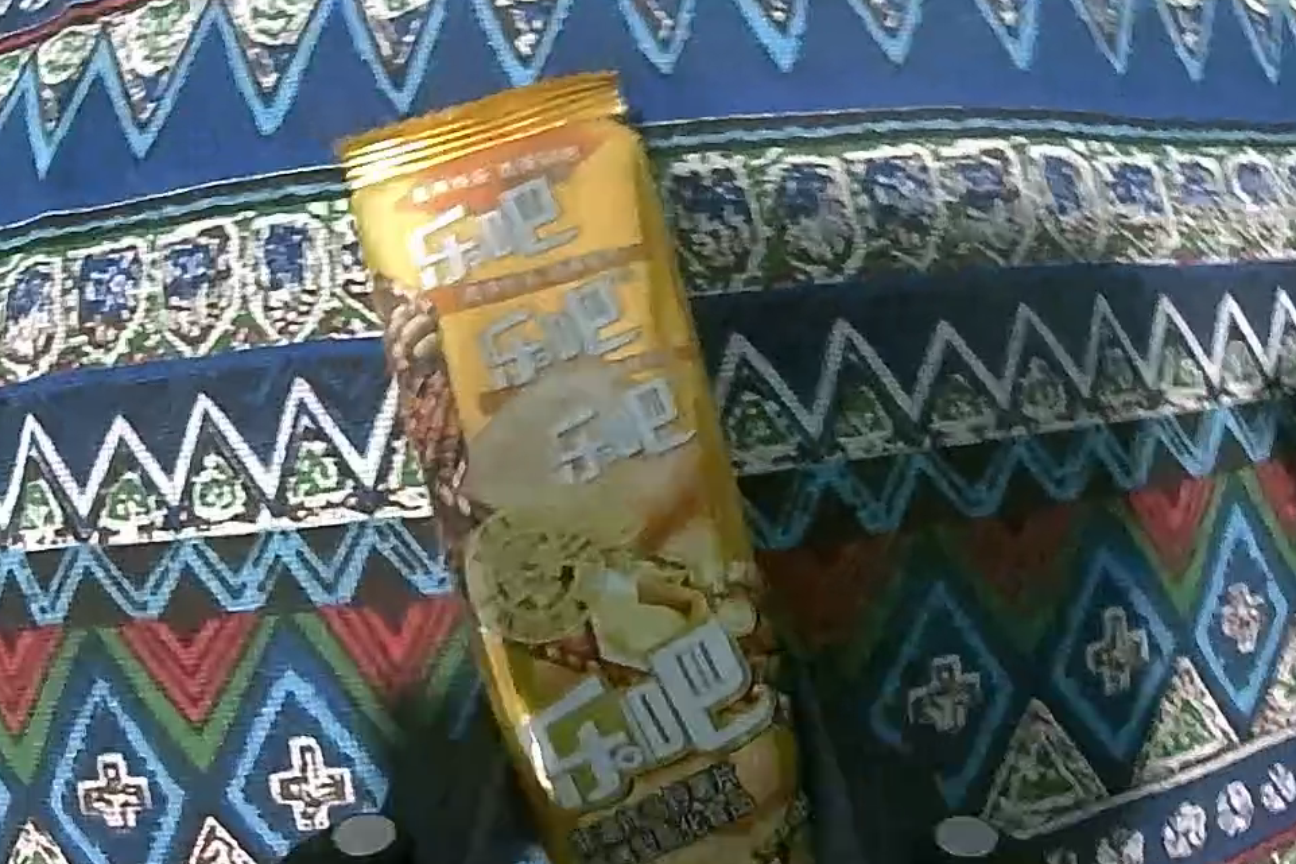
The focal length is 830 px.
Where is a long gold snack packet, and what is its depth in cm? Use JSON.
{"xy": [563, 429], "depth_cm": 10.0}
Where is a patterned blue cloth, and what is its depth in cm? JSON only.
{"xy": [1086, 179], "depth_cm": 14.0}
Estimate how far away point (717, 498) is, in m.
0.102
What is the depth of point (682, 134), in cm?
13.6
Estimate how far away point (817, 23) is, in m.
0.137
